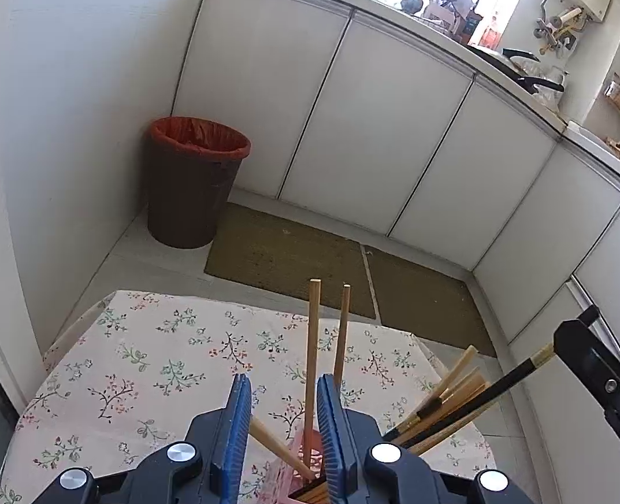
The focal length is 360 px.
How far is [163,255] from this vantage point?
888mm

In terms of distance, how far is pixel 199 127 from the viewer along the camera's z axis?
3.061ft

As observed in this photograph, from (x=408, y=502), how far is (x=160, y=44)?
2.914 feet

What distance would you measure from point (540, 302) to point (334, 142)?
802 mm

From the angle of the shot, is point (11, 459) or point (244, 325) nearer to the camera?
point (11, 459)

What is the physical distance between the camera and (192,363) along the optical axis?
1.232ft

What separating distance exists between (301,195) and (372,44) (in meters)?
0.53

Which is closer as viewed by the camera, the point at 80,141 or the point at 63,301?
the point at 80,141

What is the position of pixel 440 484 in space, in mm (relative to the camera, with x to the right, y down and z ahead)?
(31, 52, 65)

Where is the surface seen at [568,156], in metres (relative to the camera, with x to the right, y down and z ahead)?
(0.869, -0.353, 0.940)

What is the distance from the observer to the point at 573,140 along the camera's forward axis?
90.6 centimetres

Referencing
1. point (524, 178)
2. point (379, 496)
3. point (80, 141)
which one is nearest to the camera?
point (379, 496)

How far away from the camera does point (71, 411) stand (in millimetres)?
272

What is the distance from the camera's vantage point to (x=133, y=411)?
0.997 ft

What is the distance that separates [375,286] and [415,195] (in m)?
0.33

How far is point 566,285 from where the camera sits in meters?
0.85

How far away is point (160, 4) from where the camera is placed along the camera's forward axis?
22.12 inches

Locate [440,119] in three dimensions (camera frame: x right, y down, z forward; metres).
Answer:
(0.398, -0.412, 0.992)

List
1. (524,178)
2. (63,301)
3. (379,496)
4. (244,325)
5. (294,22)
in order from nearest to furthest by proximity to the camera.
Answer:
(379,496)
(244,325)
(63,301)
(294,22)
(524,178)

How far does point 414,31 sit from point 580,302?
0.87 m

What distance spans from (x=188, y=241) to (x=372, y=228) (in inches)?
24.58

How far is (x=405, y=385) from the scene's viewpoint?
18.47 inches

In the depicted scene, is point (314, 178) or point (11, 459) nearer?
point (11, 459)
